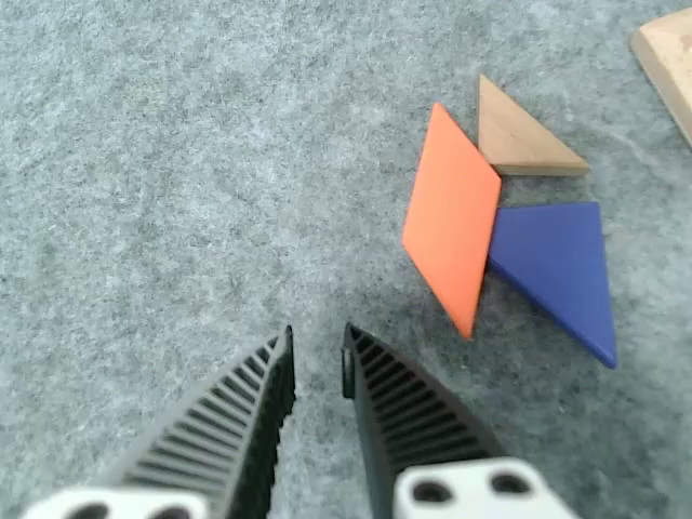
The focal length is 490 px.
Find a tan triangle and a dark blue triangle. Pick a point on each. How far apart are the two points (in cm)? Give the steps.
Tan triangle: at (519, 141), depth ≈ 14.8 cm
Dark blue triangle: at (558, 265), depth ≈ 13.9 cm
Gap across the image ≈ 3.8 cm
Depth gap = 14.8 - 13.9 = 0.9 cm
Total distance = √(gap across the image² + depth gap²) = √(3.8² + 0.9²) = 3.9 cm
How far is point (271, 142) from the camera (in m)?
0.174
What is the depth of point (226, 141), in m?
0.178
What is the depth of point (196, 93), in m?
0.187
